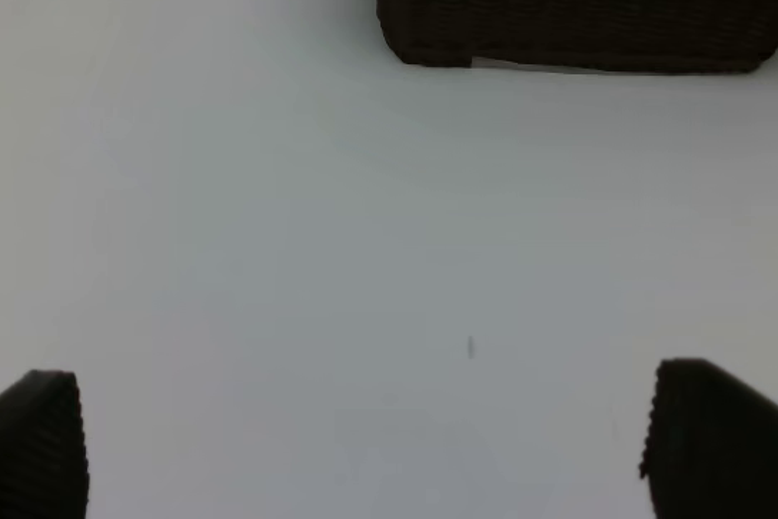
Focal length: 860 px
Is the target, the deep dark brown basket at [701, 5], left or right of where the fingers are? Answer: Right.
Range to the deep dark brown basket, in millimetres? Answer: 481 millimetres.
